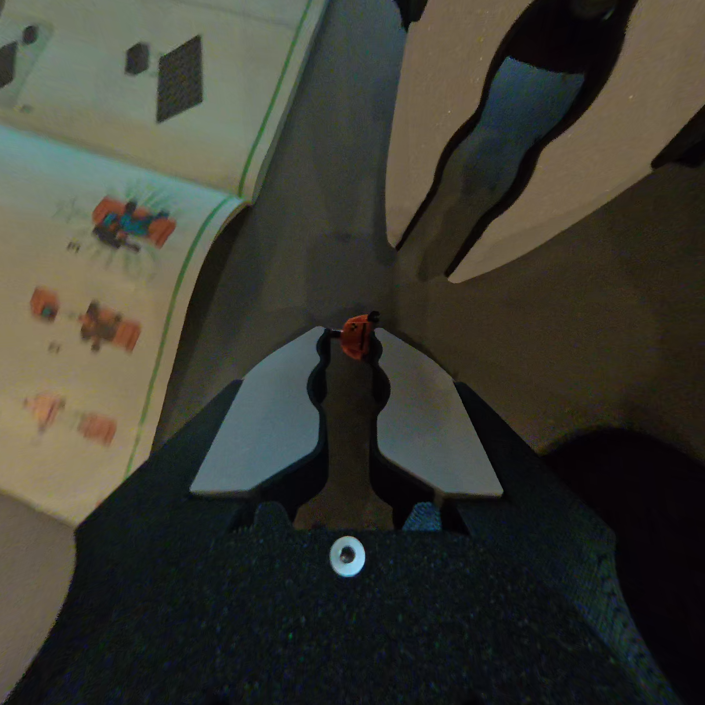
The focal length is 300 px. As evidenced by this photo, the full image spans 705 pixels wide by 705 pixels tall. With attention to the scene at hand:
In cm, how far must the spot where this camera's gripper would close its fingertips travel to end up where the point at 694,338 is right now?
17.4

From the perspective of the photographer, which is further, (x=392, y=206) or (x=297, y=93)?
(x=297, y=93)

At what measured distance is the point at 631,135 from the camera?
72 millimetres

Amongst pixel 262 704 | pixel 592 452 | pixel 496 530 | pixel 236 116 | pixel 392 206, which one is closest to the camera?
pixel 262 704

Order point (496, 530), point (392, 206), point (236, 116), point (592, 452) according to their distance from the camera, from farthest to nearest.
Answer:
1. point (236, 116)
2. point (592, 452)
3. point (392, 206)
4. point (496, 530)

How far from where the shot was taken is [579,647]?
4.0cm

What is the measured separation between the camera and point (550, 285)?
0.504ft

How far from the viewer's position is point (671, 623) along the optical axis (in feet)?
0.406

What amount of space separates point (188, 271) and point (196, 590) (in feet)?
0.419

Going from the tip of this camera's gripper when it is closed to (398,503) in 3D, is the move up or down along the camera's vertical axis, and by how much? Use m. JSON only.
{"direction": "down", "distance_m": 0.046}

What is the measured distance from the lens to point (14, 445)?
152 mm

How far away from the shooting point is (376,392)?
10.5 cm

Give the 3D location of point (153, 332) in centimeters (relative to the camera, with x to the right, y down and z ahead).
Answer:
(-9.4, -0.9, 14.0)

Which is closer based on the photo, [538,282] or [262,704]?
[262,704]

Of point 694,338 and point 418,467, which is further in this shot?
point 694,338

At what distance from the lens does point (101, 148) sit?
16.3cm

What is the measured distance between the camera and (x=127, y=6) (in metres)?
0.169

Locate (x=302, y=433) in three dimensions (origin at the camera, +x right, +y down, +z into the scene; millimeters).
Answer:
(-13, 21, 76)

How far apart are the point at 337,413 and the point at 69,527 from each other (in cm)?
15.3

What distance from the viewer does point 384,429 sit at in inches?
3.07

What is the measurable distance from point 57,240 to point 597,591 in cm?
21.8

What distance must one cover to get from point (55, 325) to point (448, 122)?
186 millimetres

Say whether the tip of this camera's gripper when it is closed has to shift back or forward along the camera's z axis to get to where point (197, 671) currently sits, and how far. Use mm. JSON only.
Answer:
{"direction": "back", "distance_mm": 106}

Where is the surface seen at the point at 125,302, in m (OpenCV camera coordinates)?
(-0.106, -0.023, 0.139)

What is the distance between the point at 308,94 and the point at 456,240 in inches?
4.59

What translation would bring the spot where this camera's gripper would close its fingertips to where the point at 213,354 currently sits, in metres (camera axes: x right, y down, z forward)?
(-0.073, 0.010, 0.015)

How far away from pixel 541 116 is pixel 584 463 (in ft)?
0.589
